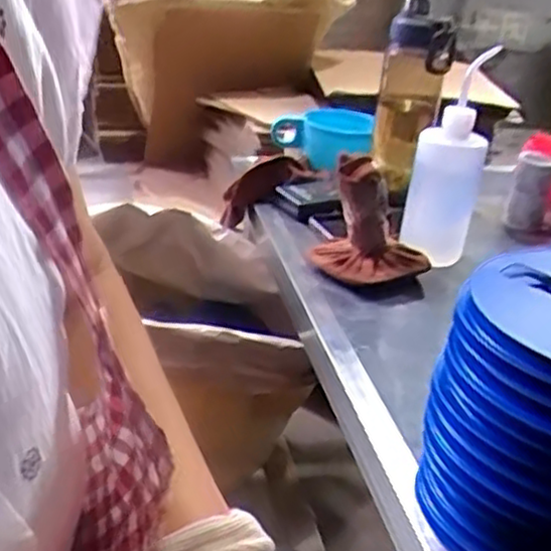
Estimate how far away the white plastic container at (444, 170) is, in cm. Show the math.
Opposite edges: (480, 54), (437, 267)
True size ≈ 25.3 cm
Size in the image = √((480 − 437)² + (267 − 54)²) = 217 px
Focal length ≈ 770 px
Depth = focal length × true size / size in the image = 770 × 25.3 / 217 = 89.8 cm
